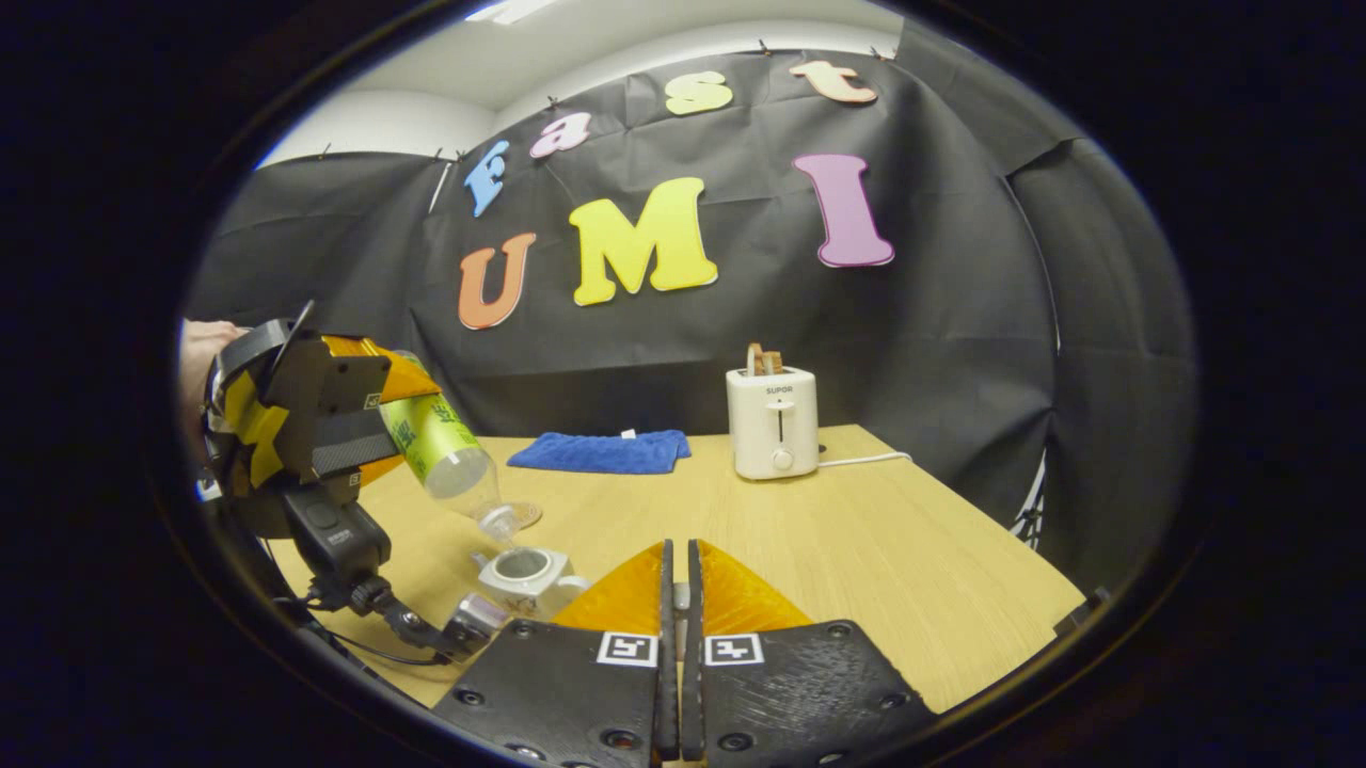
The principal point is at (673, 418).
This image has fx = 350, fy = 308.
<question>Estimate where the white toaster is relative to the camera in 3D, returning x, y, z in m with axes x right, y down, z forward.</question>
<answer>(0.127, -0.025, 0.465)</answer>
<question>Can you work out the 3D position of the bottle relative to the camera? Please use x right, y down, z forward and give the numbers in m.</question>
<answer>(-0.150, 0.032, 0.192)</answer>
